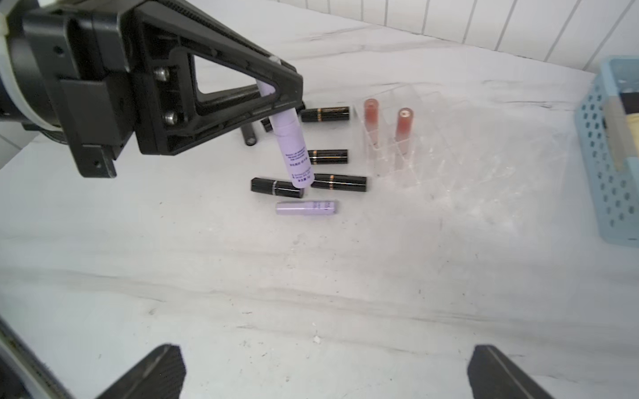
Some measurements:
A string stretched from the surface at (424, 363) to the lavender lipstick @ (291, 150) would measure 25.4 centimetres.
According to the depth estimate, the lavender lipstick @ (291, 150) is 22.7 centimetres from the camera.
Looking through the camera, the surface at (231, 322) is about 36.8 centimetres away.
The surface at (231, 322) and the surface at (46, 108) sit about 28.5 centimetres from each other.
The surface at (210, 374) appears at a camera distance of 34.6 centimetres.
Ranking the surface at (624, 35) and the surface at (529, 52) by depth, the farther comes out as the surface at (529, 52).
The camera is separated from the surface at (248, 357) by 34.8 centimetres.
